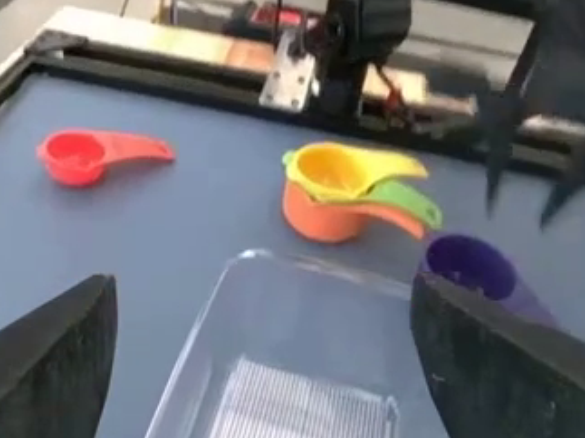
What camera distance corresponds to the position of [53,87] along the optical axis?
2.138 ft

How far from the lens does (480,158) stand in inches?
26.51

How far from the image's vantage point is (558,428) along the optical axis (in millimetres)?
74

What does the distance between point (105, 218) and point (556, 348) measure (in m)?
0.480

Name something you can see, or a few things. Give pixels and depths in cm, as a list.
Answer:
- orange cup [326, 210]: 50.6 cm
- yellow cup [339, 167]: 52.5 cm
- green cup [408, 201]: 51.1 cm

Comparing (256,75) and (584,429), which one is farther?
(256,75)

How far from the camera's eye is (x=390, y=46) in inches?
24.03

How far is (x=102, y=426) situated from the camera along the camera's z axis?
378mm

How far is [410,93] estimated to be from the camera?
2.404 feet

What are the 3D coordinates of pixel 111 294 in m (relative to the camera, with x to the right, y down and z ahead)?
(-0.031, 0.013, 0.099)

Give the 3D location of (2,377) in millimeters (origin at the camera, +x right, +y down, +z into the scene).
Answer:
(-33, 18, 64)

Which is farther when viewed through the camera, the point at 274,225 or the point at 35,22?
the point at 35,22

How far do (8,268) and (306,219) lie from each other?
25.5cm

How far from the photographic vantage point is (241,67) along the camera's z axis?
2.349ft

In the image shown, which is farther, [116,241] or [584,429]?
[116,241]

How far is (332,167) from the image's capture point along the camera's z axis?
0.525m

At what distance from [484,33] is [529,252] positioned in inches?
104.01

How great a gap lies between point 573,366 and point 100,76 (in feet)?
2.205
